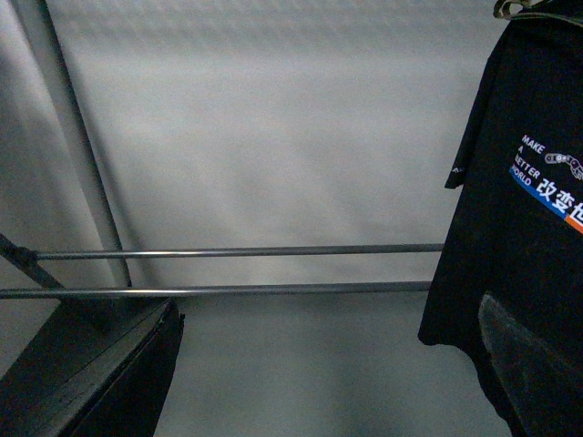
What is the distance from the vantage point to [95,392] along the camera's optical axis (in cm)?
6.6

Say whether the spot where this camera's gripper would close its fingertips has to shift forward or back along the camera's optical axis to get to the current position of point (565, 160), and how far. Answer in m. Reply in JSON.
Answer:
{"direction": "forward", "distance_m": 0.446}

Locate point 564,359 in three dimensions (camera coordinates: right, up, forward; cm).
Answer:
(5.4, -2.7, 7.2)

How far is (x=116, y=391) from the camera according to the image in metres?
0.069

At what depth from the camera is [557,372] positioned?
0.239ft

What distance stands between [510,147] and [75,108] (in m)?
1.282

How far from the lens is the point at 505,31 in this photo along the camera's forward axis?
0.593m

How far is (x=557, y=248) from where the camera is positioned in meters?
0.583

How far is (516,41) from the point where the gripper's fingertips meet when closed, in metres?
0.682

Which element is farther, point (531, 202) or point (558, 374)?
point (531, 202)

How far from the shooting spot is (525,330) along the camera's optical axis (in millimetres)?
81

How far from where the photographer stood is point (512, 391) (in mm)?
86

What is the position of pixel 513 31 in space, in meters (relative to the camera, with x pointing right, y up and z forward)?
(0.360, 0.312, 0.584)

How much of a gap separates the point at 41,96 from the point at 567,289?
1.428 meters

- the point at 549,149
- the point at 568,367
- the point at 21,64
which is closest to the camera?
the point at 568,367

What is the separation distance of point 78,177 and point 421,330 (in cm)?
120.8

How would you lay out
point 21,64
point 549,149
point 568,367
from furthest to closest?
point 21,64
point 549,149
point 568,367

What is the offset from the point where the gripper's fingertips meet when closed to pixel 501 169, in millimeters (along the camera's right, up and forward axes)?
(382, 122, 570)

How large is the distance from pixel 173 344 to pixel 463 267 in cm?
79.1

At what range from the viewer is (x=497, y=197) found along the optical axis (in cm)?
68.9

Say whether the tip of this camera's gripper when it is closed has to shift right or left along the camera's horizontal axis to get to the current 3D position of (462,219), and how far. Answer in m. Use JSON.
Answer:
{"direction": "right", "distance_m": 0.345}

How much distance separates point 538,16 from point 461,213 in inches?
14.08

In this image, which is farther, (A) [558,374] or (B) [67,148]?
(B) [67,148]

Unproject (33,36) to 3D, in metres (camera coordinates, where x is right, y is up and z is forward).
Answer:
(-0.761, 0.549, 1.059)

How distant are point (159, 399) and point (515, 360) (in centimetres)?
8.5

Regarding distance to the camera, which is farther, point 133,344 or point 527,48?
point 527,48

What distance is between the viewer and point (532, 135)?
0.600 meters
